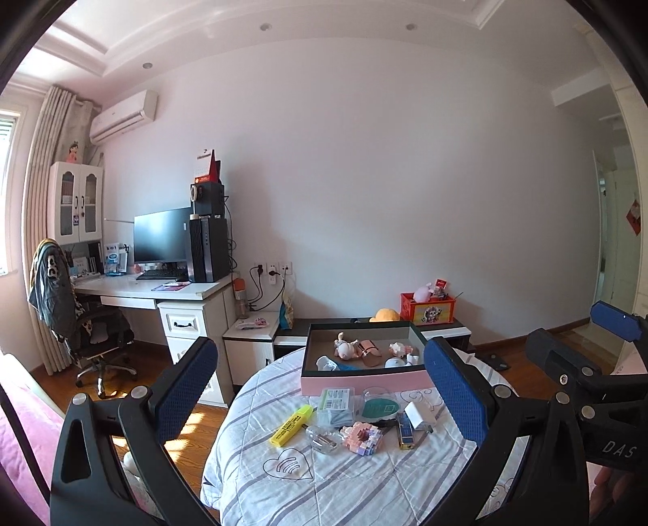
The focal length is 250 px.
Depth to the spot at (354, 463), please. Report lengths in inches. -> 10.5 inches
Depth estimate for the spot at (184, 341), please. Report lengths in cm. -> 116.3 centimeters
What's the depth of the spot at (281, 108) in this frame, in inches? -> 58.7 inches
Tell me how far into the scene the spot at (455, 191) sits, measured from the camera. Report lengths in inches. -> 60.1 inches
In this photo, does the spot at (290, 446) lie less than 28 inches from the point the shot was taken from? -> yes
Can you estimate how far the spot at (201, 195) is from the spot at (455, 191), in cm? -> 167.2 centimeters
